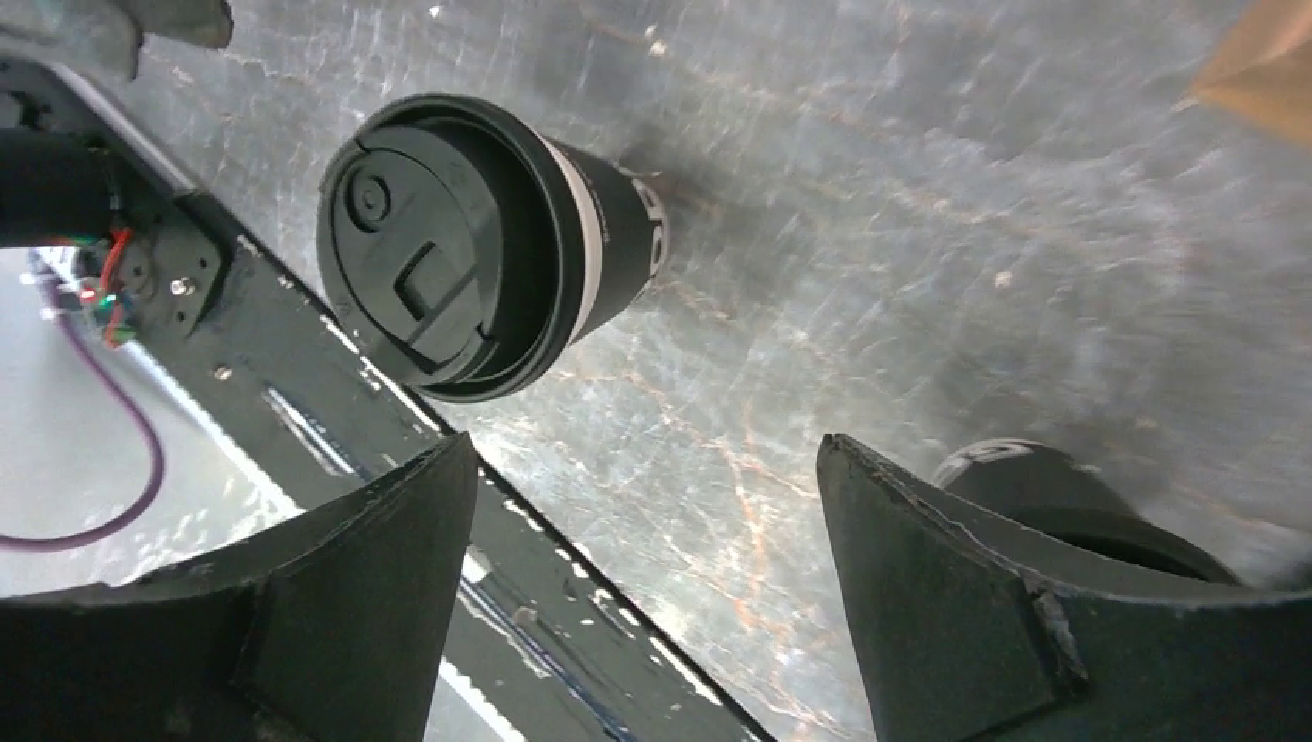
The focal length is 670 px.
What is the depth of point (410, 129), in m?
0.176
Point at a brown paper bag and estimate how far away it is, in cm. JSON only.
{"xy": [1255, 78], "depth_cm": 21.0}
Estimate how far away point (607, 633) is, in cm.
34.7
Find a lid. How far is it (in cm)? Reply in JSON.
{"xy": [416, 240], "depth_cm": 18.1}
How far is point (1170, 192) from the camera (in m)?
0.224
